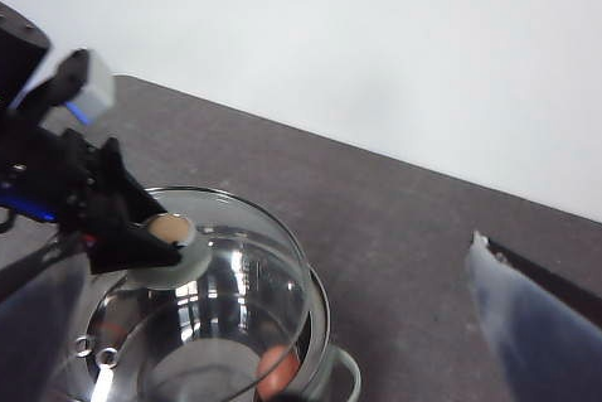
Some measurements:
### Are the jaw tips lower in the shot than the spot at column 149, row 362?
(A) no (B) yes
A

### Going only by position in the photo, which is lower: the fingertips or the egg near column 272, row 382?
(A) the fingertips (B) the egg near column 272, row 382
B

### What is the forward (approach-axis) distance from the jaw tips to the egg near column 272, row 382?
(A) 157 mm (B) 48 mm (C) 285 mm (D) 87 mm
C

